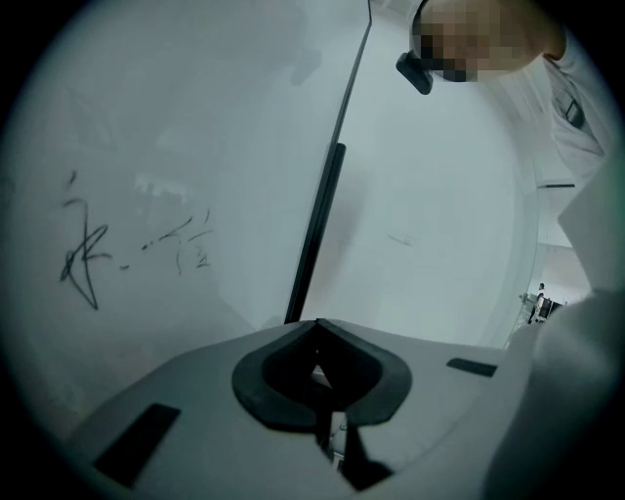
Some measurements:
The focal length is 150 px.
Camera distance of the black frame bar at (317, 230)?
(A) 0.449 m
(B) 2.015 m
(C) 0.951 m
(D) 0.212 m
(D) 0.212 m
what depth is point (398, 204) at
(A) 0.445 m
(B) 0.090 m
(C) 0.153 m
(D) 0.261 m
(A) 0.445 m
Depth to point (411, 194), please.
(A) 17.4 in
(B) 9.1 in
(A) 17.4 in
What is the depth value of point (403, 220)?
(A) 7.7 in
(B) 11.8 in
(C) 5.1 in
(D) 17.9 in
(D) 17.9 in
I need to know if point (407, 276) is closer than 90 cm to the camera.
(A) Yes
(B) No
(A) Yes
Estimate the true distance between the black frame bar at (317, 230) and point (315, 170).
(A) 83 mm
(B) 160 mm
(A) 83 mm
